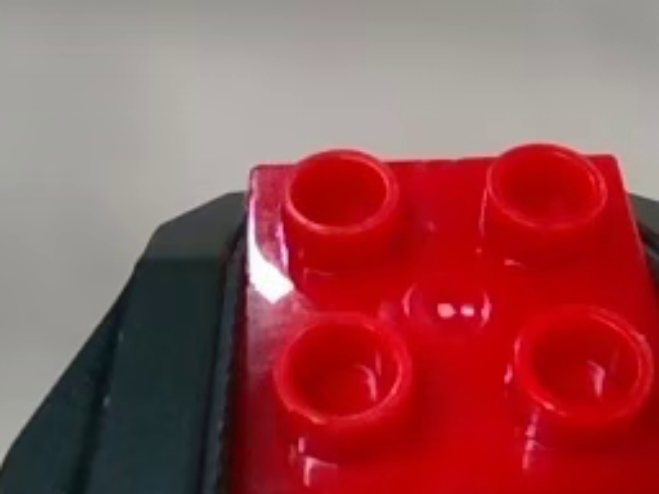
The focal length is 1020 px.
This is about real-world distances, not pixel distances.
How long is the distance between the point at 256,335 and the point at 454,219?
18 mm

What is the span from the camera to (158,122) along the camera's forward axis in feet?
0.500

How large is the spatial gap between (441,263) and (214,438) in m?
0.022

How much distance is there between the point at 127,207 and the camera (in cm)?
14.3

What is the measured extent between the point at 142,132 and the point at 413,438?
94 mm

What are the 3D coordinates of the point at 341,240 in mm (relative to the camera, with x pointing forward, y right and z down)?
(75, 1, -1)

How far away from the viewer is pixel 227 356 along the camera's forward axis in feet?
0.237

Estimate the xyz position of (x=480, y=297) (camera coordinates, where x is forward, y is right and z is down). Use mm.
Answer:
(75, 11, 3)

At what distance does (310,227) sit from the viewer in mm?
75

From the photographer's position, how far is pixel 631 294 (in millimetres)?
75

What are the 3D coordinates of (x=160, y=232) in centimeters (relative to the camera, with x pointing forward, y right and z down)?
(8.4, -1.4, -0.1)

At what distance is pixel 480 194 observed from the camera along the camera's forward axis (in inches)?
3.16

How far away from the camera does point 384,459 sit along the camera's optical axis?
68mm

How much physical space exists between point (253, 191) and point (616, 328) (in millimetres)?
31

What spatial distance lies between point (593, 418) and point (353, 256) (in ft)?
0.068

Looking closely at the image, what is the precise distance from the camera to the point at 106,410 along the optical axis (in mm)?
67

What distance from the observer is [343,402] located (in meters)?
0.071
